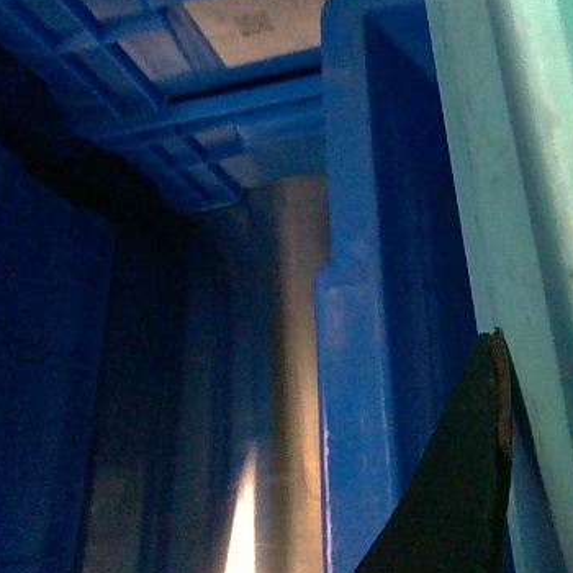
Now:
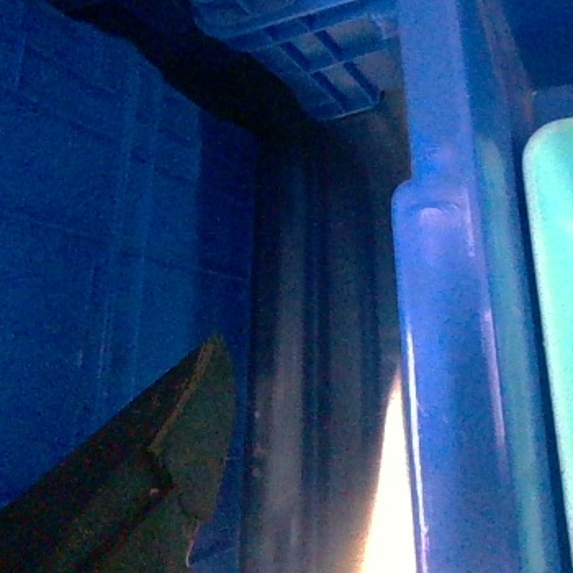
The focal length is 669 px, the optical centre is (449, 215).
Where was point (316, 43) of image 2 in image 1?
[183, 146]
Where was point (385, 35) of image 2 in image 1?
[248, 143]
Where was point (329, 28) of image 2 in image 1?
[196, 135]
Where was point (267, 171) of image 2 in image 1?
[125, 259]
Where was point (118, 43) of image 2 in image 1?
out of view
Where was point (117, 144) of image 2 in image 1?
out of view
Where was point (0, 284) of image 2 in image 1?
out of view
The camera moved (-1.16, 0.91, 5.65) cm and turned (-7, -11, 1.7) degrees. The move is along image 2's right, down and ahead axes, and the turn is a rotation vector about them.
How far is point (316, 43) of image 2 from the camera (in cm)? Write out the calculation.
Match in image 1: (183, 146)
Lens distortion: small
Corrected for the turn = (183, 146) rotated by (7, 11, -1.7) degrees = (316, 74)
Shift in y = 74 - 43 = 31 px
Pixels from centre = 74 - 215 = -141 px
Depth = (focal length * move down - pixels from centre * move ahead) / shift = (669 * 0.91 - (-141) * 5.65) / 31 = (608.79 - (-796.65)) / 31 = 1405.44 / 31 = 45.3 cm
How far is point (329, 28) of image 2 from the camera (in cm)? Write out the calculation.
Match in image 1: (196, 135)
Lens distortion: small
Corrected for the turn = (196, 135) rotated by (7, 11, -1.7) degrees = (328, 62)
Shift in y = 62 - 28 = 34 px
Pixels from centre = 62 - 215 = -153 px
Depth = (focal length * move down - pixels from centre * move ahead) / shift = (669 * 0.91 - (-153) * 5.65) / 34 = (608.79 - (-864.45)) / 34 = 1473.24 / 34 = 43.3 cm
